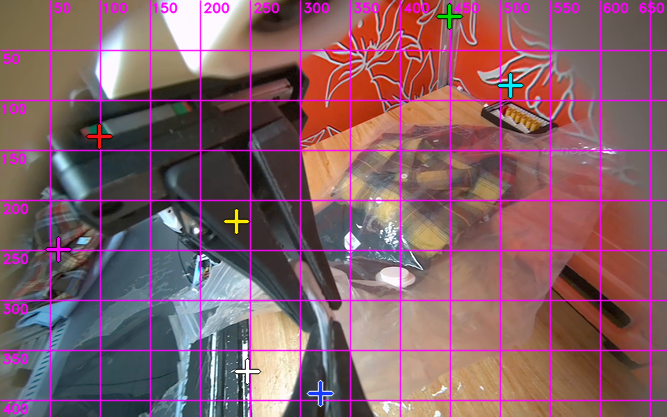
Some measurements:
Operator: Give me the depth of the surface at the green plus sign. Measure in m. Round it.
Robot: 0.66 m
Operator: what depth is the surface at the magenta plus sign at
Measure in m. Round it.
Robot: 0.66 m
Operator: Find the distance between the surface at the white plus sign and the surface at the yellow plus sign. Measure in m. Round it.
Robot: 0.41 m
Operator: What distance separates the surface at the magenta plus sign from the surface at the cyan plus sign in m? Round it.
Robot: 1.28 m
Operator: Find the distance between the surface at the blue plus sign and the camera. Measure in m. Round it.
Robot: 0.06 m
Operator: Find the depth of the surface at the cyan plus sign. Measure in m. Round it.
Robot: 0.58 m
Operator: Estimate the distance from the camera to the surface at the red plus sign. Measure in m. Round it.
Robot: 0.07 m
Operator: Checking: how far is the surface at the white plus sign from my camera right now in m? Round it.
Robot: 0.40 m
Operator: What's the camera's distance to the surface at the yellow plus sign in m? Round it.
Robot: 0.09 m
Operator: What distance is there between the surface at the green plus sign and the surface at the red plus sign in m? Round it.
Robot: 0.86 m
